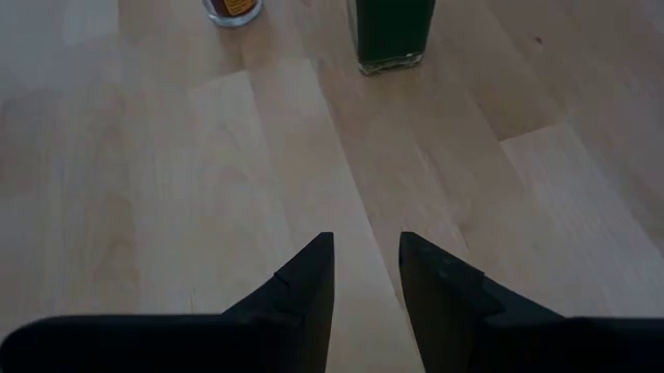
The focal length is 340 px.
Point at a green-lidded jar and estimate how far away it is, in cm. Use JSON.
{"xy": [390, 22], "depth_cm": 18.9}
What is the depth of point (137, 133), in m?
0.217
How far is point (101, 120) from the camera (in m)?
0.223
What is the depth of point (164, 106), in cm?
22.3
